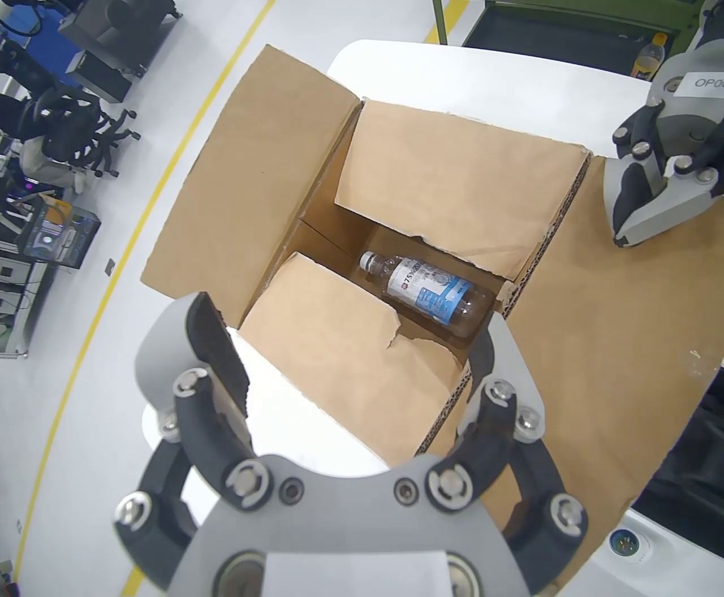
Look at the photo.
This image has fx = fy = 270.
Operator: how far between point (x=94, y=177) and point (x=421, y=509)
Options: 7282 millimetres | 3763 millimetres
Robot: 3763 millimetres
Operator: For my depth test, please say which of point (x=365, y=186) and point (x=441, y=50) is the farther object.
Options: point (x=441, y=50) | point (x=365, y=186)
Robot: point (x=441, y=50)
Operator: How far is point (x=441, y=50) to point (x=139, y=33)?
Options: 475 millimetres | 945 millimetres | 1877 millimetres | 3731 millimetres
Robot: 3731 millimetres
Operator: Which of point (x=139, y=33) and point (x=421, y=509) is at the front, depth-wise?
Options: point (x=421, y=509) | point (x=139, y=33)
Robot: point (x=421, y=509)
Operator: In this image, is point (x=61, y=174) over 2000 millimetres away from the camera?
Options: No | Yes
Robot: Yes
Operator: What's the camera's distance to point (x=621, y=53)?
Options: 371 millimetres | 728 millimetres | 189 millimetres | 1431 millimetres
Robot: 728 millimetres
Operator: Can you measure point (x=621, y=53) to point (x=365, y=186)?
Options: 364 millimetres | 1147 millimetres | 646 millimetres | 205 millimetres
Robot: 1147 millimetres
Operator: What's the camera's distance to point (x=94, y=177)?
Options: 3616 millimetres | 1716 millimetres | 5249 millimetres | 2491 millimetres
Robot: 2491 millimetres
